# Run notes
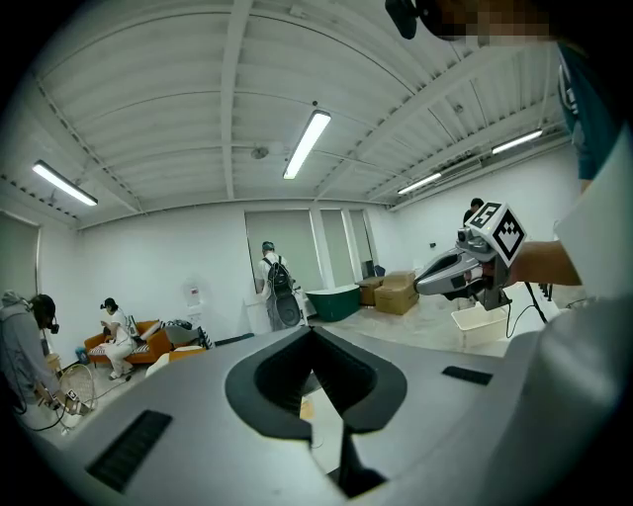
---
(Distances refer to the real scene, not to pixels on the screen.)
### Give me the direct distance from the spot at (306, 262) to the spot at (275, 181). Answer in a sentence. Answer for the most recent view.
The distance is about 1.97 m.

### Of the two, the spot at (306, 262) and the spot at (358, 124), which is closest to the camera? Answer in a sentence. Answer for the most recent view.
The spot at (358, 124) is nearer.

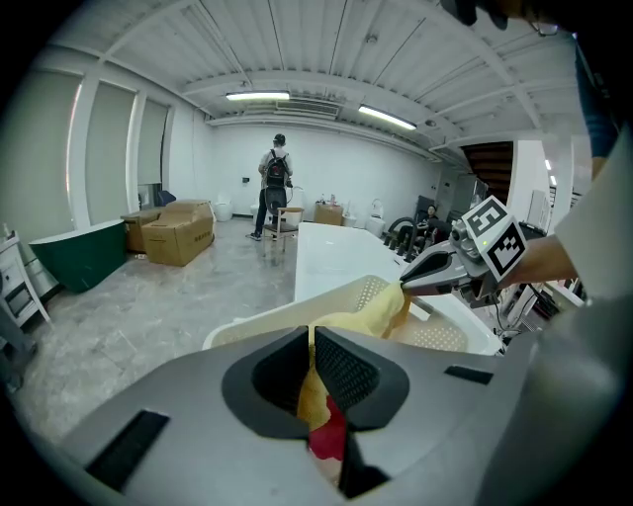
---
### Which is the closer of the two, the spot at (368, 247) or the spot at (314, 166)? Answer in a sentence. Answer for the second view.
Pretty sure it's the spot at (368, 247).

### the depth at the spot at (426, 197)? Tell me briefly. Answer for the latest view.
Depth: 4.06 m.

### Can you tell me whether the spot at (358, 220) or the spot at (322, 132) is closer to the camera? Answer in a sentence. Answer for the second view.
Pretty sure it's the spot at (322, 132).

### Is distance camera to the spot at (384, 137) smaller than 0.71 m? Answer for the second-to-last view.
no

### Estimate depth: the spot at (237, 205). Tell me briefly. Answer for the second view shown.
About 3.96 m.

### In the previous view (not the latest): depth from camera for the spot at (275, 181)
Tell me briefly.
2.80 m, roughly.

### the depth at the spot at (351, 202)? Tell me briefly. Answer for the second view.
Somewhere near 4.09 m.

